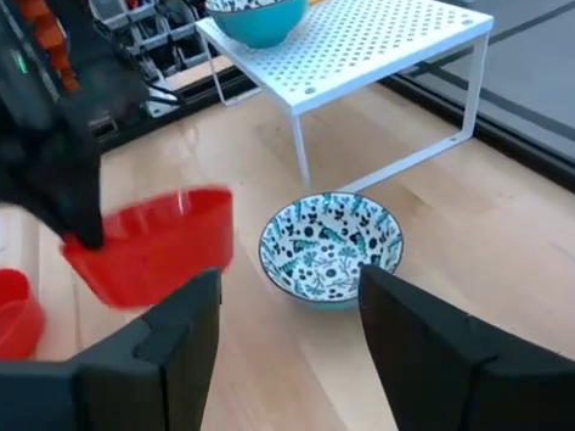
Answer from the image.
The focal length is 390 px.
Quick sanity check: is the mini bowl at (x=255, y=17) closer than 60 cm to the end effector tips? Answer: yes
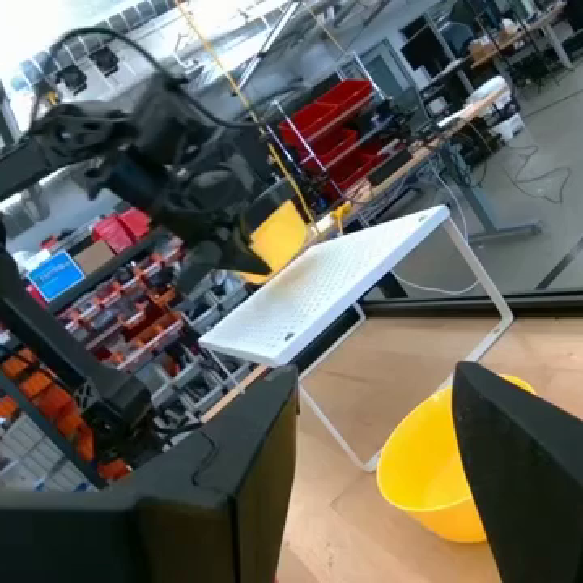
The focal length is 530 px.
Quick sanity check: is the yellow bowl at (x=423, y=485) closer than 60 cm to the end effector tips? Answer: yes
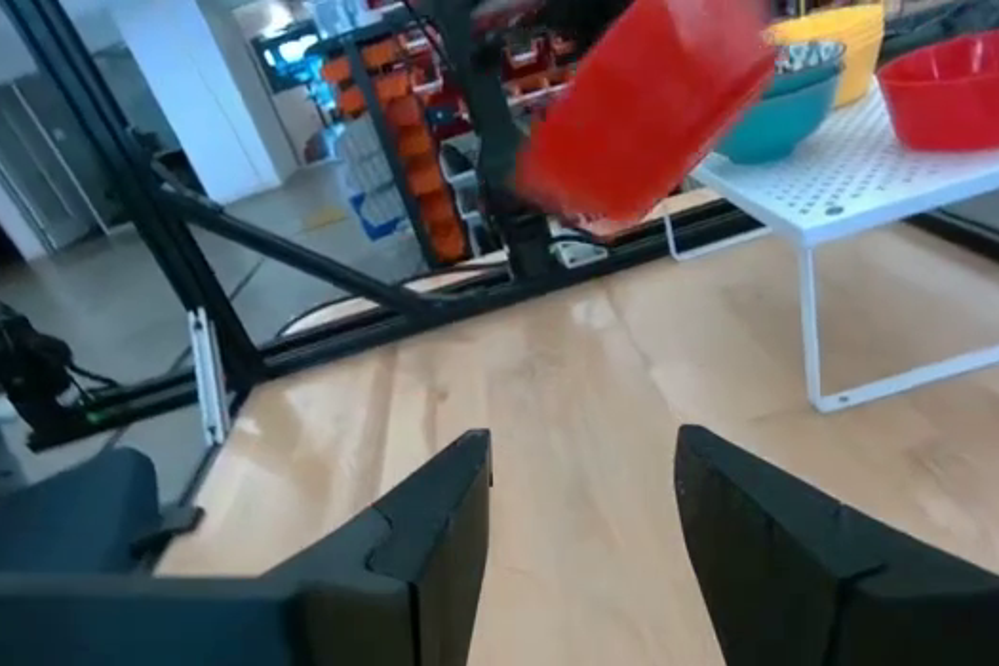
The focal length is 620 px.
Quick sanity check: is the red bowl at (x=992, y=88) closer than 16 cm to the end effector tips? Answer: no
